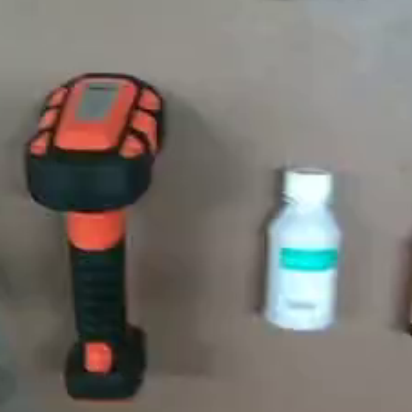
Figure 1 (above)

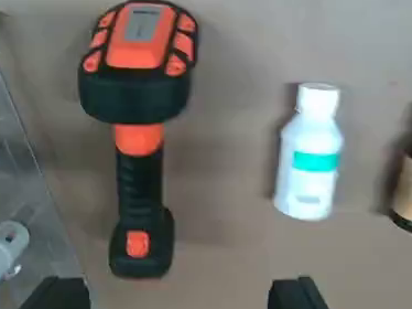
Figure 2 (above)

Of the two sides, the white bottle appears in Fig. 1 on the right.
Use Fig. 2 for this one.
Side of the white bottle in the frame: right.
